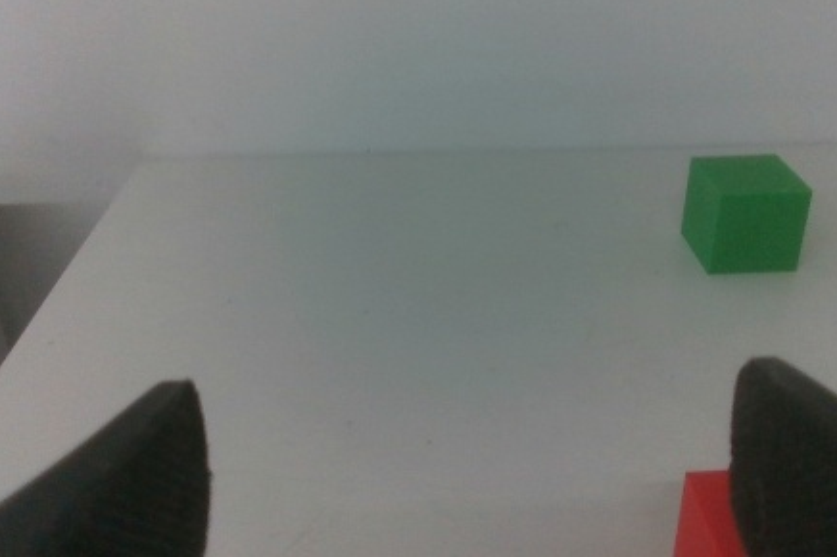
The approach depth from the fingertips to the green cube at [749, 198] is about 33.6 centimetres.
Compared with the jaws, the green cube at [749, 198] is off to the right.
